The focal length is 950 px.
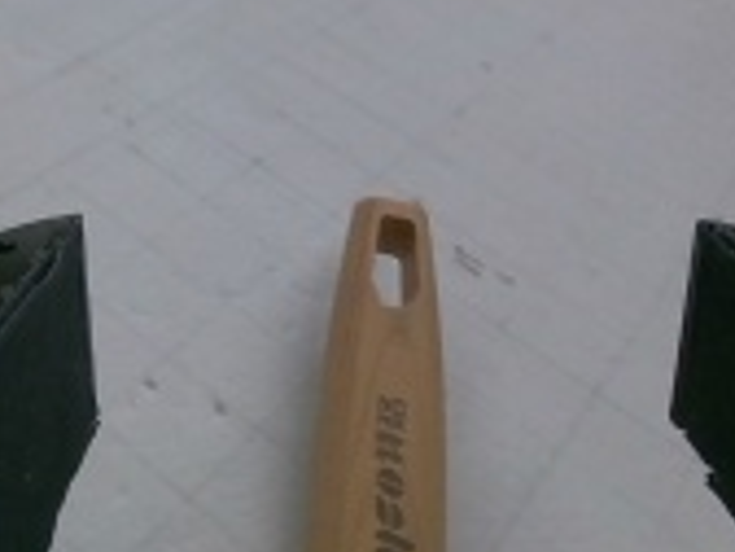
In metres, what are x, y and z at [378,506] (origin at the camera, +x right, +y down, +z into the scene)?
(0.001, 0.037, 0.154)

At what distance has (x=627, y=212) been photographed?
257mm

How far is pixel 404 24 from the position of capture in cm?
29.1

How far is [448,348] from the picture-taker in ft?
0.688

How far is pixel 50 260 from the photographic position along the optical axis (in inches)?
3.53

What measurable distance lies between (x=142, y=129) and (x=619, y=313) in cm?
12.3

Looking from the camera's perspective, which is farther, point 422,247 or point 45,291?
point 422,247

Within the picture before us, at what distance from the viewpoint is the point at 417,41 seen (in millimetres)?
287

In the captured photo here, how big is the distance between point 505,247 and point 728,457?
0.458 feet

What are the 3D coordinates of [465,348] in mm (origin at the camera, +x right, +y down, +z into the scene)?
(21, 16, 211)

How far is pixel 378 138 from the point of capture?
252mm

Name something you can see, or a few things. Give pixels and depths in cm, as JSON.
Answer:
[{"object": "handle", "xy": [374, 501], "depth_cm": 15.4}]

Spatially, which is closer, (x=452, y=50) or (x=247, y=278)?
(x=247, y=278)

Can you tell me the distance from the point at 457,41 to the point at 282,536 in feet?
0.574

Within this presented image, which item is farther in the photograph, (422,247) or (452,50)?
(452,50)

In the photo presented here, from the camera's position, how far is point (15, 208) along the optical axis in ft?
0.672

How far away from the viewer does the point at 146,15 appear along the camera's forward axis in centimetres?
26.3
